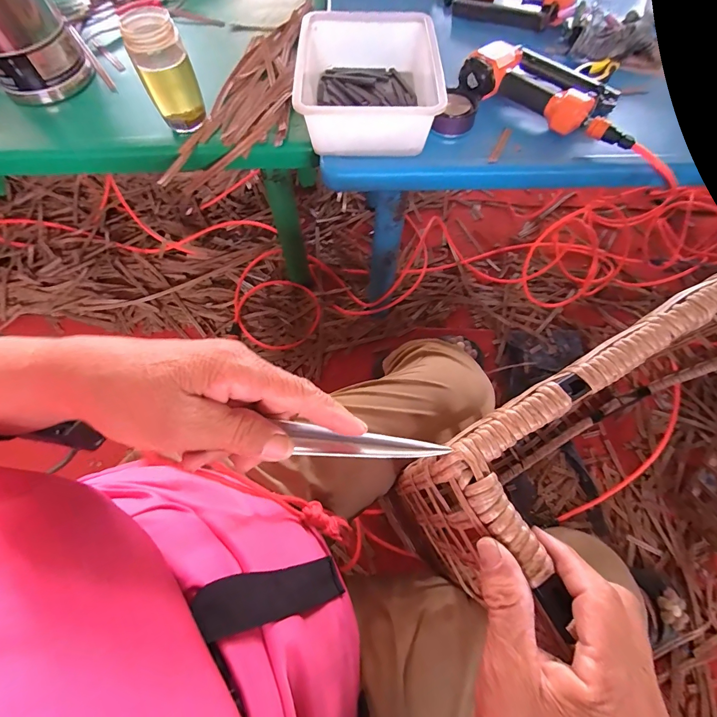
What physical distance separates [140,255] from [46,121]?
0.456 meters

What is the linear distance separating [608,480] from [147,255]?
1344 mm

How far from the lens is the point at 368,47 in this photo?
64.6 centimetres

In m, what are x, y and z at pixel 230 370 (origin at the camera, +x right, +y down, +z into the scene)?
(-0.066, 0.006, 0.191)

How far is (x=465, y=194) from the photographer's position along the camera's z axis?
1.220m

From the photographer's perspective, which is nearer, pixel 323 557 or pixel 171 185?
pixel 323 557

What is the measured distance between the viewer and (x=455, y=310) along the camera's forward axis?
3.379ft

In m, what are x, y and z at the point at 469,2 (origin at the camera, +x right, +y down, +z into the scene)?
(0.227, -0.725, 0.752)

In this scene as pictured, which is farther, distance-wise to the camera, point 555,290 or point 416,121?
point 555,290

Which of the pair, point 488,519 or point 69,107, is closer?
point 488,519

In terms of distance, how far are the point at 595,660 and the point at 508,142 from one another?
635 mm

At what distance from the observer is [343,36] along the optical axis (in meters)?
0.632

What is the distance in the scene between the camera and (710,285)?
28.0cm

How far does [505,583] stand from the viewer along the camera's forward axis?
19.2 cm

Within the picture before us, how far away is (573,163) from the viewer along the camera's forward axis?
572 mm

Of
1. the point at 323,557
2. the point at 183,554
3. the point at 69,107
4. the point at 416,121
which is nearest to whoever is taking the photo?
the point at 183,554

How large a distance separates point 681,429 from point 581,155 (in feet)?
2.403

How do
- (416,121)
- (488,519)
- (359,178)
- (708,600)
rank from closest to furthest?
(488,519)
(416,121)
(359,178)
(708,600)

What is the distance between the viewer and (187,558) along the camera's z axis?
0.246 meters

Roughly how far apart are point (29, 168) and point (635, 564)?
137.3cm

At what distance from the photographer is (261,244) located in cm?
113.4

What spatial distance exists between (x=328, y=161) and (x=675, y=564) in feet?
3.460

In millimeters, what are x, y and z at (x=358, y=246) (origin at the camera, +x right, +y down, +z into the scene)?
(1, -350, 1151)
